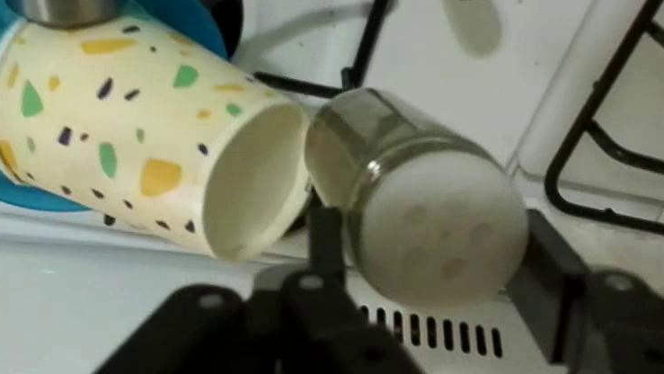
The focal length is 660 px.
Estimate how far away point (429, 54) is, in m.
0.336
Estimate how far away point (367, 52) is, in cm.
33.1
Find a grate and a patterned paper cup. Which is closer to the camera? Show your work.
Grate: at (418, 331), depth ≈ 42.4 cm
Patterned paper cup: at (130, 124), depth ≈ 21.8 cm
Compare the depths: 21.8 < 42.4
Closer: patterned paper cup
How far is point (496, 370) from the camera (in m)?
0.412
